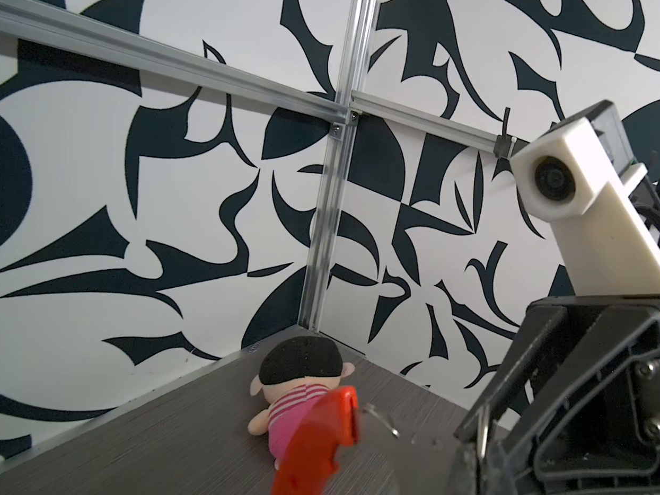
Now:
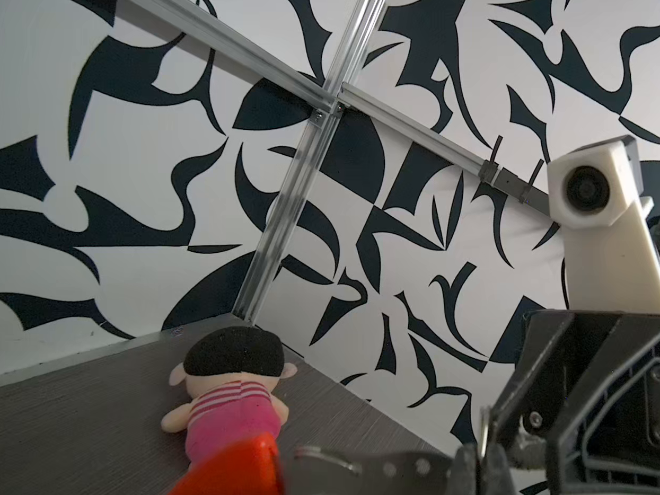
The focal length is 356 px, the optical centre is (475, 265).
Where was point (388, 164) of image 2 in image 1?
[407, 160]
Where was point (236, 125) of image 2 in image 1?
[264, 156]
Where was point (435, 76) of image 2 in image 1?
[436, 61]
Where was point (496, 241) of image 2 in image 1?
[522, 214]
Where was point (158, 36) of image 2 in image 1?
[180, 94]
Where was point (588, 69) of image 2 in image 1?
[592, 11]
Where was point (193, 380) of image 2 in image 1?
[268, 388]
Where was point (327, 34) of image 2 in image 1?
[328, 48]
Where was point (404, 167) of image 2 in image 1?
[423, 160]
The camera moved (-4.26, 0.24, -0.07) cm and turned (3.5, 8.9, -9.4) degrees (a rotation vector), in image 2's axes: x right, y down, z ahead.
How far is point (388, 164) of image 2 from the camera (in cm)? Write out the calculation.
Match in image 1: (407, 160)
Lens distortion: small, but non-square pixels can throw off triangulation
Estimated depth ≈ 67.2 cm
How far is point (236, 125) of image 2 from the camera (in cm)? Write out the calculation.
Match in image 1: (264, 156)
Lens distortion: small, but non-square pixels can throw off triangulation
Estimated depth ≈ 53.1 cm
